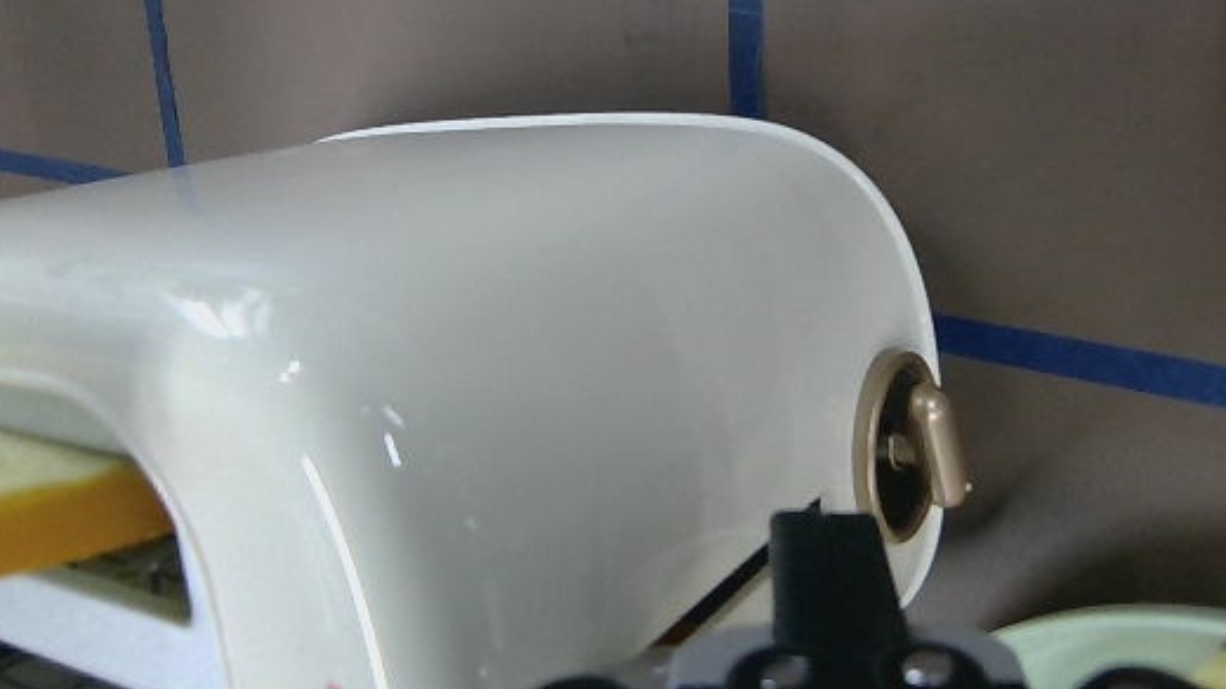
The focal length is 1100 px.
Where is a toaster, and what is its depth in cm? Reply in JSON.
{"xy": [468, 395], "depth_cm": 14.4}
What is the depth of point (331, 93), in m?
0.357
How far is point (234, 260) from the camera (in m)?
0.155
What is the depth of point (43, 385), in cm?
16.3
